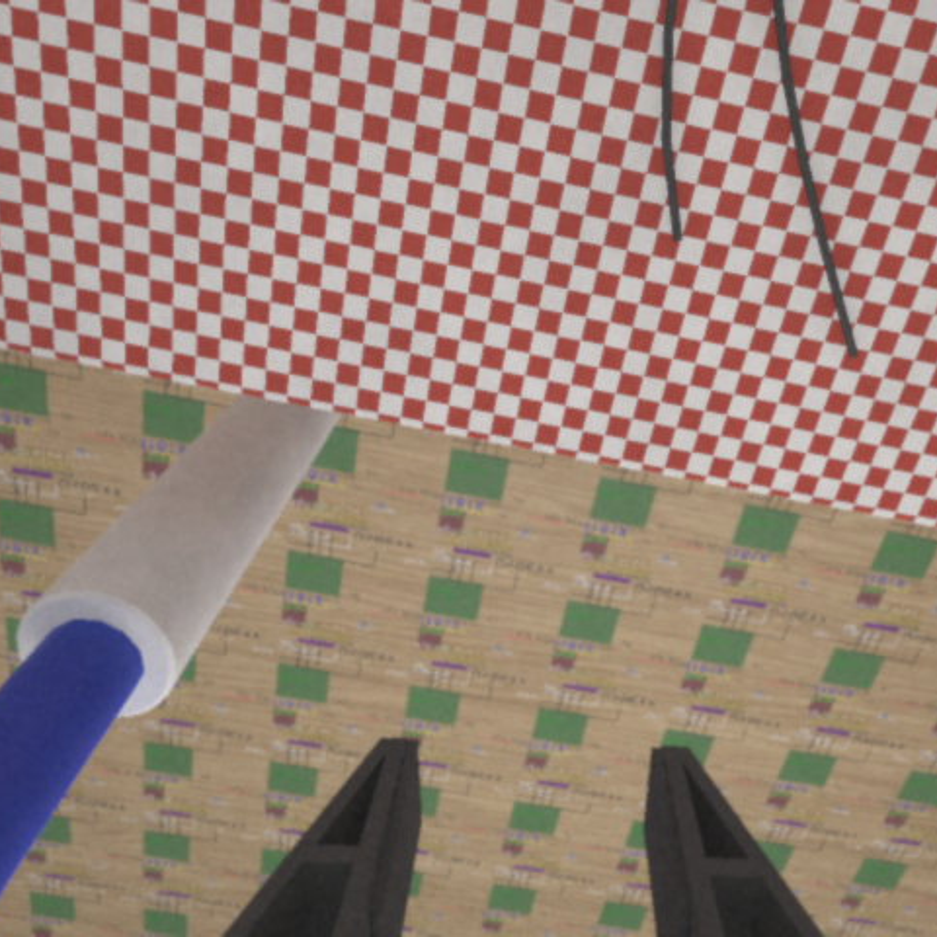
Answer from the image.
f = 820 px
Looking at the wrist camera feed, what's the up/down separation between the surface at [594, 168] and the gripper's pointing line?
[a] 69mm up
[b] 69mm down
a

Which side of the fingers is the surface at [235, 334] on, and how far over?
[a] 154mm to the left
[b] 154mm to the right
a

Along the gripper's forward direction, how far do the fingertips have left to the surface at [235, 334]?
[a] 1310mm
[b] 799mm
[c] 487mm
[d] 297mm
d

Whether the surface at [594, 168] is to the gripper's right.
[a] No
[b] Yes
b

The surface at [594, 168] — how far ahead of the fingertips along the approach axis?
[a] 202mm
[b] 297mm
b

